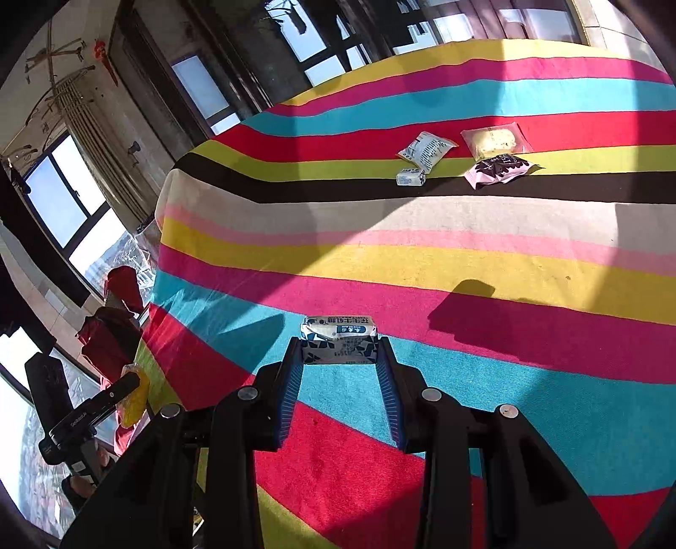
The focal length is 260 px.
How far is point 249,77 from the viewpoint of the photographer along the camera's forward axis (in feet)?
2.417

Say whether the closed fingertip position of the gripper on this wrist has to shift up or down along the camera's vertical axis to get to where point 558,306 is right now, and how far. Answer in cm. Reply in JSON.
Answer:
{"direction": "up", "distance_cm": 2.0}

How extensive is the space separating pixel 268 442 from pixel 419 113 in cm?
41.6

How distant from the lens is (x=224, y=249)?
0.398 meters

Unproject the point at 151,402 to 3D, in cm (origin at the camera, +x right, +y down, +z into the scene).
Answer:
(-22.3, 14.4, 22.1)

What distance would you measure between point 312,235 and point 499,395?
0.840ft

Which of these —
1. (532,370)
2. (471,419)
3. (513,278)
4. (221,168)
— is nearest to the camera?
(471,419)

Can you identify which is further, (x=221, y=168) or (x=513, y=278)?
(x=221, y=168)

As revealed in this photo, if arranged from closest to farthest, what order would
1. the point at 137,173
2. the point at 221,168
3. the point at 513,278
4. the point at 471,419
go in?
the point at 471,419 → the point at 513,278 → the point at 221,168 → the point at 137,173

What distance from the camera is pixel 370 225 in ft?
0.885

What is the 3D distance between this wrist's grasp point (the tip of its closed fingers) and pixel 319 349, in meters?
0.016

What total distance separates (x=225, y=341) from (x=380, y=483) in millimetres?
196

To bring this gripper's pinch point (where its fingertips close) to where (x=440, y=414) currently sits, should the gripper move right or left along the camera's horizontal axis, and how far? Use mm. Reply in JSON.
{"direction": "right", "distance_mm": 30}

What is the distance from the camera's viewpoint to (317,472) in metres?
0.119

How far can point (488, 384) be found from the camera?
0.116 meters

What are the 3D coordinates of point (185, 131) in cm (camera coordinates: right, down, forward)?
(-88.3, -84.9, 110.7)

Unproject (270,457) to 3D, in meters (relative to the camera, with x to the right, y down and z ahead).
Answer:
(-0.046, 0.115, 0.136)

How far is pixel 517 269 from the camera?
0.154m

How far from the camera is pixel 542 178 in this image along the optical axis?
0.199 m

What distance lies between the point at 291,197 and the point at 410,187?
19.2 centimetres

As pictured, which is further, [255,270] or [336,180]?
[336,180]

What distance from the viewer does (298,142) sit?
432 mm

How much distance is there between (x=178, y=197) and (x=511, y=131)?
50.2cm

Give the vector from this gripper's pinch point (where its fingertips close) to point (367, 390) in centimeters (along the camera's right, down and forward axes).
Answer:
(1.5, 3.0, 1.7)

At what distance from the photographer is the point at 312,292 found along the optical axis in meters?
0.233

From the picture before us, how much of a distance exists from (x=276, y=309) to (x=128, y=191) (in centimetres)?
253.6

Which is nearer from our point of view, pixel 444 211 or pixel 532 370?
pixel 532 370
